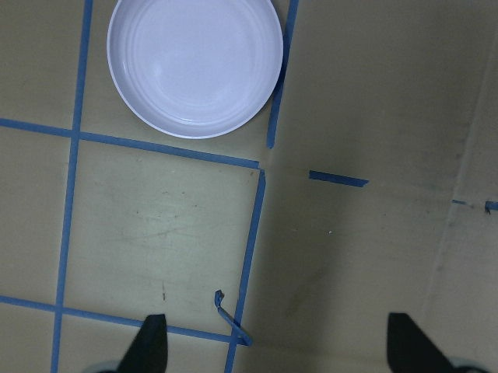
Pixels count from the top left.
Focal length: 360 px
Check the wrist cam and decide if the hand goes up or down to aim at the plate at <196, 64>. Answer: Up
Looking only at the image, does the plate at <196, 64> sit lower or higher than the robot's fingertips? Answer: Higher
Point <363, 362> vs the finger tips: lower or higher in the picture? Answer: Lower
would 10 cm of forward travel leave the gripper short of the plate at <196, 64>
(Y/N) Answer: Y
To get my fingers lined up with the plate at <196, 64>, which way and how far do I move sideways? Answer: Left by 7.8 cm
